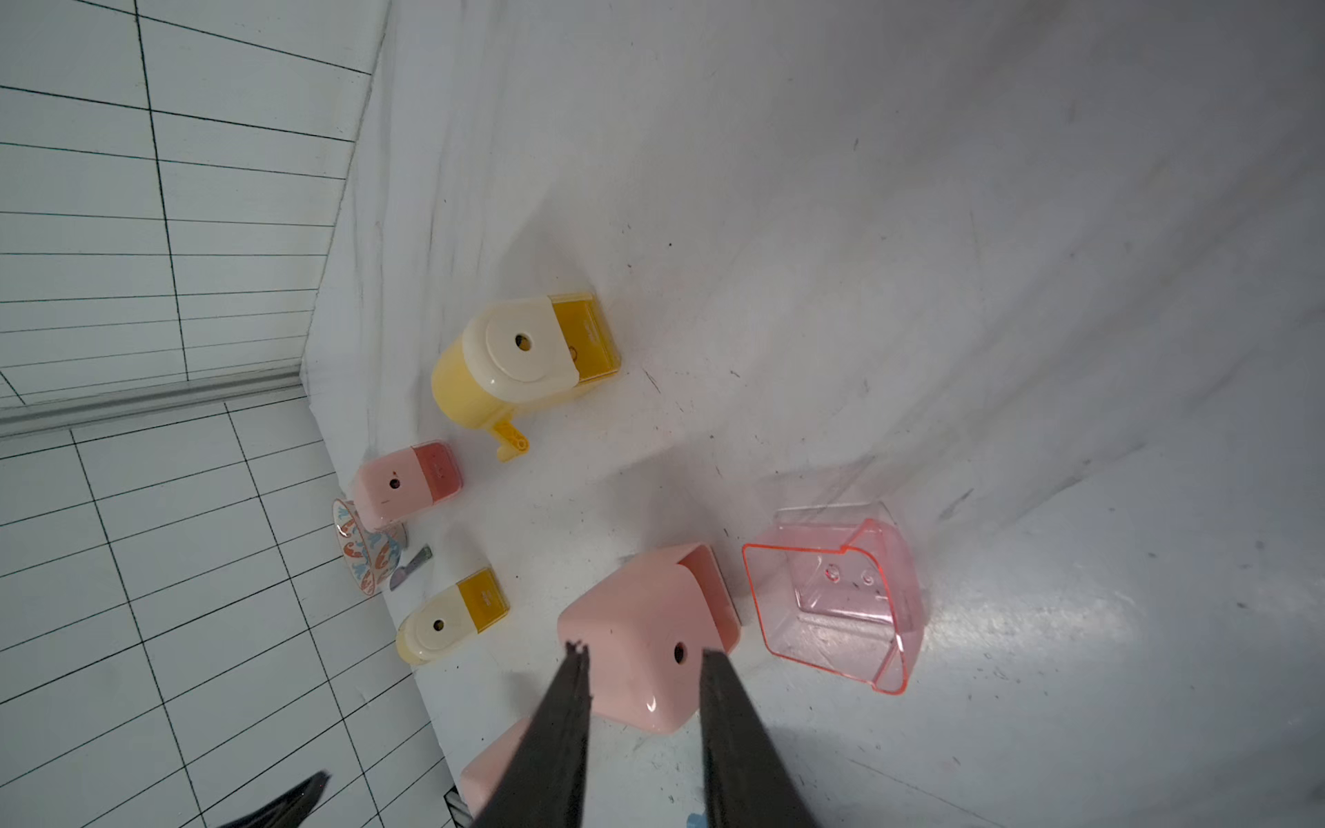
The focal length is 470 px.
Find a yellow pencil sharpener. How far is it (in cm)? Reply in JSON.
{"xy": [531, 355], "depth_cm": 22.7}
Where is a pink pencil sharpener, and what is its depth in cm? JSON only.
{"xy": [411, 478], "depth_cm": 41.9}
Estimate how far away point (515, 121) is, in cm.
28.7
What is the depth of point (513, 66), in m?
0.28
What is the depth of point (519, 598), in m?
0.43
